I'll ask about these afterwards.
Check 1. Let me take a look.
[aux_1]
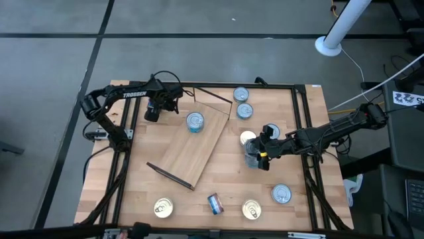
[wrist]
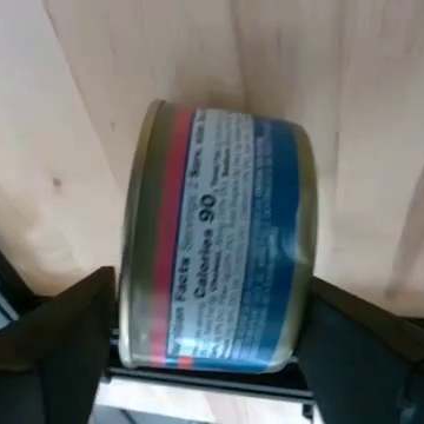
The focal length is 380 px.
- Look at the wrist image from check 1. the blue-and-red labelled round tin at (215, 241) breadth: 4.2 centimeters
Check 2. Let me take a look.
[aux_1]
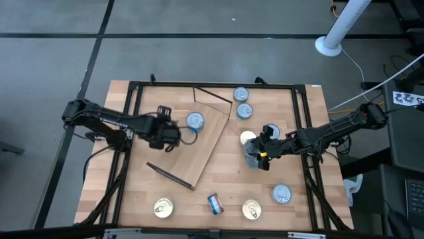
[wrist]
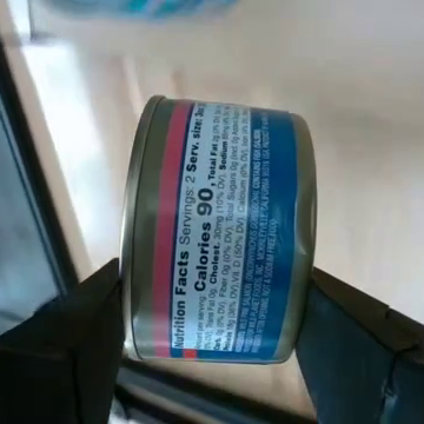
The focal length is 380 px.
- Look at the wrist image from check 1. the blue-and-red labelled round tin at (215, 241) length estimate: 6.6 centimeters
